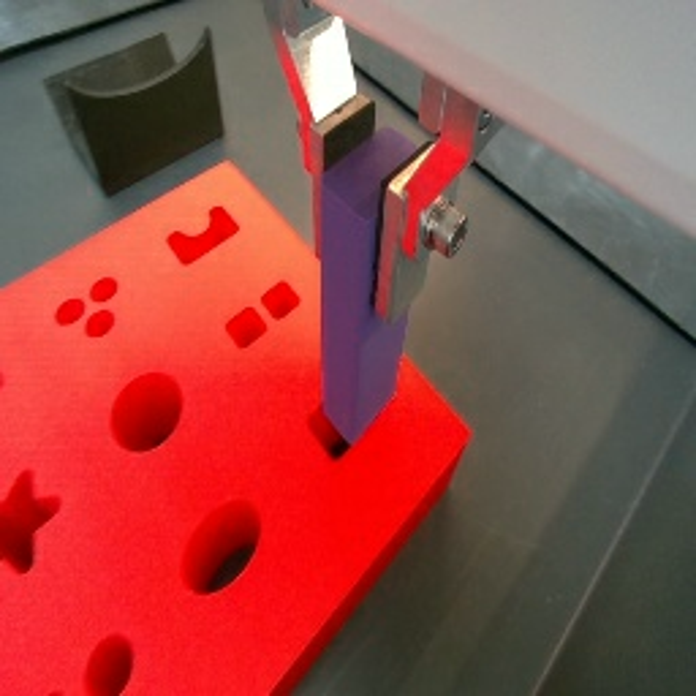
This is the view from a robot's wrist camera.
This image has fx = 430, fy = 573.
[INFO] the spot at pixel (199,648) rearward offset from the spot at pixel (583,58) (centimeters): 11
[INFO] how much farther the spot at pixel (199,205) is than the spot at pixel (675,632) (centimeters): 11
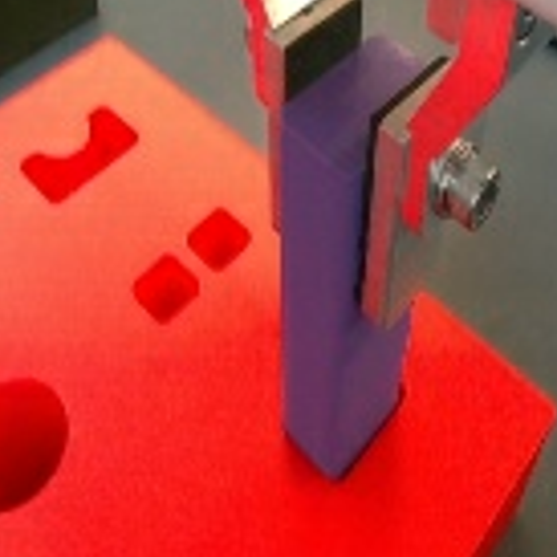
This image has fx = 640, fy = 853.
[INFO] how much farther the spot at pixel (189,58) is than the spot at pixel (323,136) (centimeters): 25
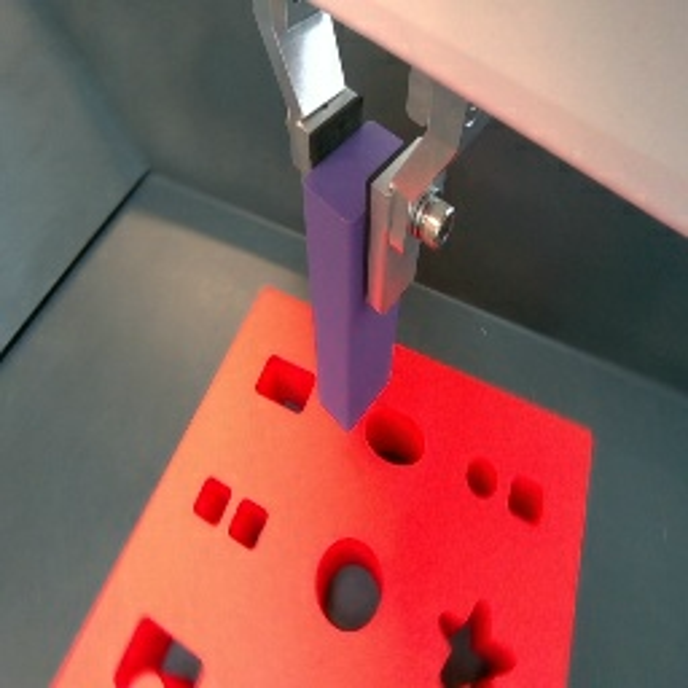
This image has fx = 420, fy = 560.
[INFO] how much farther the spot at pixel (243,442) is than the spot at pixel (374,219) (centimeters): 14
